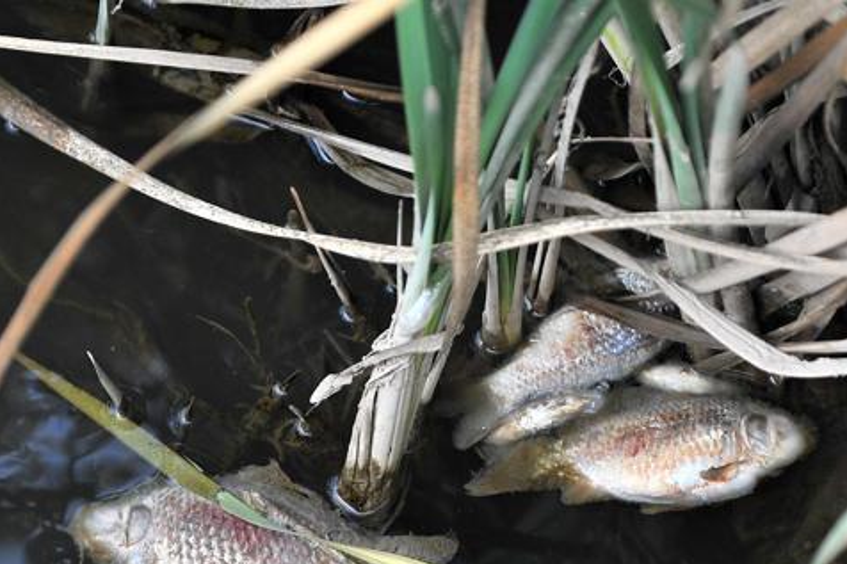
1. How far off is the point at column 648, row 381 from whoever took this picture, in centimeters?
Looking through the camera, the point at column 648, row 381 is about 97.5cm away.
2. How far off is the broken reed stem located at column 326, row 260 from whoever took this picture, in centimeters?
Looking through the camera, the broken reed stem located at column 326, row 260 is about 98.0cm away.
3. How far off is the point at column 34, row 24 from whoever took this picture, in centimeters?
Looking through the camera, the point at column 34, row 24 is about 108.7cm away.
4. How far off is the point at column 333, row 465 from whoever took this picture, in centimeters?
Looking through the camera, the point at column 333, row 465 is about 97.3cm away.
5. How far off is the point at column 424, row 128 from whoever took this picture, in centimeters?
Looking through the camera, the point at column 424, row 128 is about 72.3cm away.
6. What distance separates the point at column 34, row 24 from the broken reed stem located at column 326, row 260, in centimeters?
The real-world distance between the point at column 34, row 24 and the broken reed stem located at column 326, row 260 is approximately 24.8cm.
